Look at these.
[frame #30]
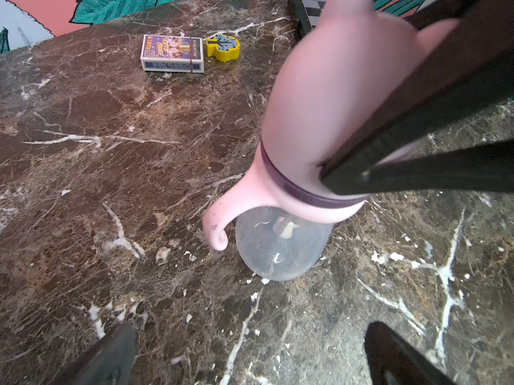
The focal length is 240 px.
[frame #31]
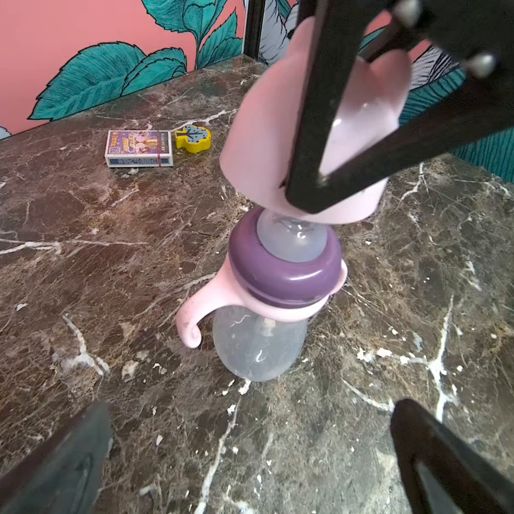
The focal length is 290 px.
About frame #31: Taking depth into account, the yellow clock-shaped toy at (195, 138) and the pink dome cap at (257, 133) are 36.1 cm apart.
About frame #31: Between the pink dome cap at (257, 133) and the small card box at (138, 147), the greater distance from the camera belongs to the small card box.
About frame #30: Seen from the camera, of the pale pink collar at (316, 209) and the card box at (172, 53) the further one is the card box.
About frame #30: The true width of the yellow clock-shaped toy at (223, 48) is 5.3 cm.
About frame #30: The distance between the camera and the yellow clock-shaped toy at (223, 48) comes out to 37.7 cm.
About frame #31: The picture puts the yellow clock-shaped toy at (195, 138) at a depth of 44.3 cm.
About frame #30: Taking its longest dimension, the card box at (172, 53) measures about 8.9 cm.
